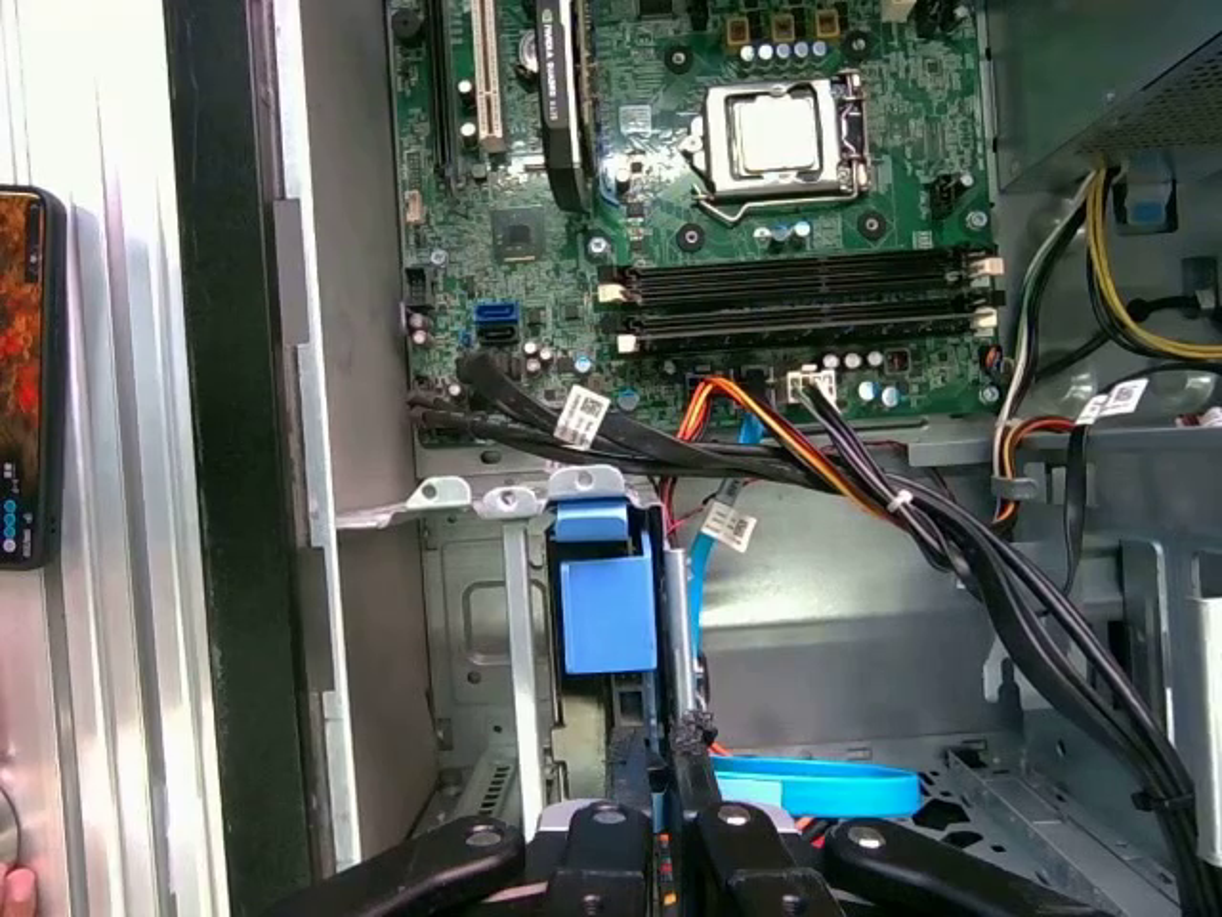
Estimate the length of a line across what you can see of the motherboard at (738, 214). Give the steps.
Actual size ≈ 24.5 cm
Endpoints: (401, 214), (990, 214)
Size in pixels = 990 − 401 = 589 px
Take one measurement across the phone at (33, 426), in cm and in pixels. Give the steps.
Actual size ≈ 16.6 cm
Endpoints: (33, 188), (33, 566)
Size in pixels = 566 − 188 = 378 px
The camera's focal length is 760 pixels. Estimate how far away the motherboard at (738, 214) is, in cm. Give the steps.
Depth = focal length × actual size ÷ size in pixels = 760 × 24.5 ÷ 589 = 31.6 cm
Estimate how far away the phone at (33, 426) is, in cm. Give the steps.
Depth = focal length × actual size ÷ size in pixels = 760 × 16.6 ÷ 378 = 33.4 cm
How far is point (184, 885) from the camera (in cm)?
34.3
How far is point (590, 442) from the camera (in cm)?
25.0
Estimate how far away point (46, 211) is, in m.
0.327
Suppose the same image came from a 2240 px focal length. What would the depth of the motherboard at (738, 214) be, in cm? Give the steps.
Depth = focal length × actual size ÷ size in pixels = 2240 × 24.5 ÷ 589 = 93.2 cm
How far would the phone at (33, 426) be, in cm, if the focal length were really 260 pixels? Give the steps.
Depth = focal length × actual size ÷ size in pixels = 260 × 16.6 ÷ 378 = 11.4 cm
